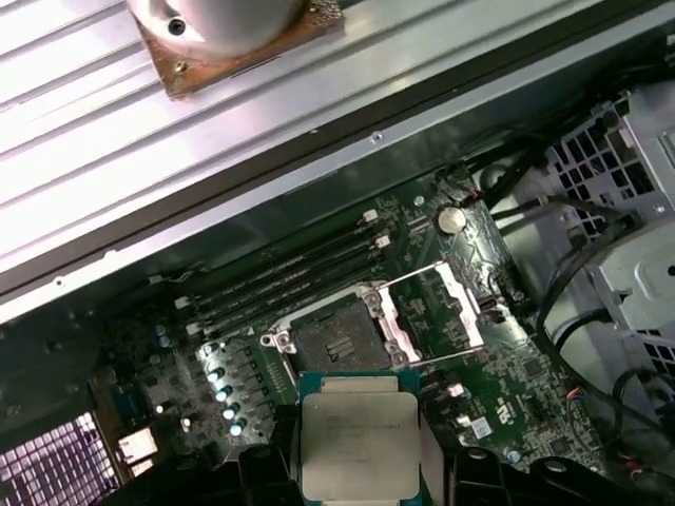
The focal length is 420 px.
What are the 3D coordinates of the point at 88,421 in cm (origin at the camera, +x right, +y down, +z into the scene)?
(-16.0, 10.6, 26.7)

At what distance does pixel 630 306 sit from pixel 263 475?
0.219 meters

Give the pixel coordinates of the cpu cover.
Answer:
(438, 317)

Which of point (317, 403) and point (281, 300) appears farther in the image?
point (281, 300)

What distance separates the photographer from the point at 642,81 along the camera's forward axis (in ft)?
0.775

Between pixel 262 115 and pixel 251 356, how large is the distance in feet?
0.630

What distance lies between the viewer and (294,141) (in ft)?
0.541

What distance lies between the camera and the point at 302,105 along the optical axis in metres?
0.341

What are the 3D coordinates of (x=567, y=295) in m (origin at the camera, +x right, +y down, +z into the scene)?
(0.180, 0.030, 0.321)

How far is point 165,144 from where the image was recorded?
0.341 meters

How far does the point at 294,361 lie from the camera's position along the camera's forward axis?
30.4 centimetres

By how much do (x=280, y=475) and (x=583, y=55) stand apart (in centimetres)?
18.7

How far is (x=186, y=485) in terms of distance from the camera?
3.79 inches

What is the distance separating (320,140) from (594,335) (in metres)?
0.277

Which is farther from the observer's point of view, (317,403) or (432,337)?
(432,337)

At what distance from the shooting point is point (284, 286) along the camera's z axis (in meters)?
0.309

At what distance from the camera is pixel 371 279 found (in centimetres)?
30.9

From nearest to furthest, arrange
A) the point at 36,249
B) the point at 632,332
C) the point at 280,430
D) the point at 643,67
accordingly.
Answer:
the point at 280,430
the point at 643,67
the point at 632,332
the point at 36,249
